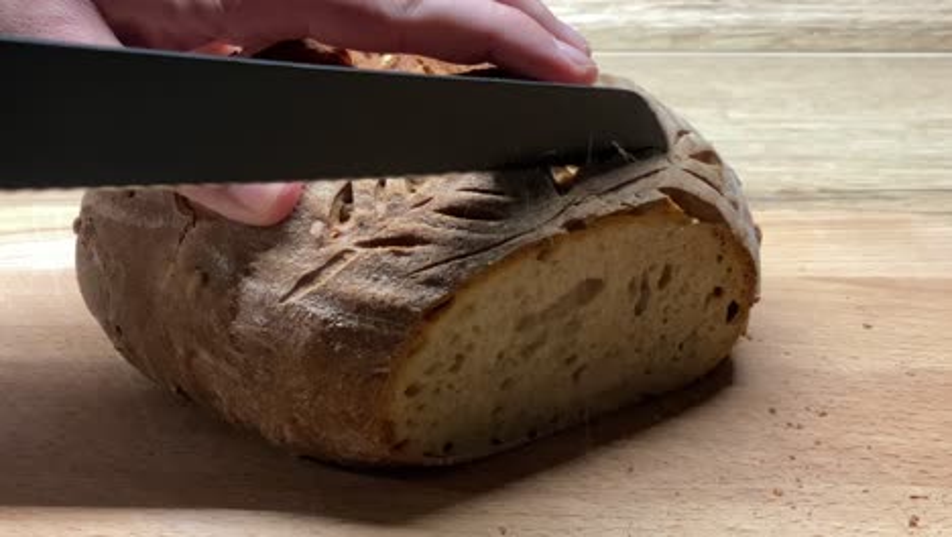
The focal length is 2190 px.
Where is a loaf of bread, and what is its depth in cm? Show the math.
Location: (430, 295)
Edges: (100, 320), (753, 277)
Apparent size = sqrt((753 - 100)**2 + (320 - 277)**2) = 654 px
Real size ~ 22.0 cm
Distance from the camera = focal length * real size / apparent size = 2190 * 22.0 / 654 = 73.7 cm
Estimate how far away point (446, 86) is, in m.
0.69
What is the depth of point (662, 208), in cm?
74.9
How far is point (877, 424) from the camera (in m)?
0.77
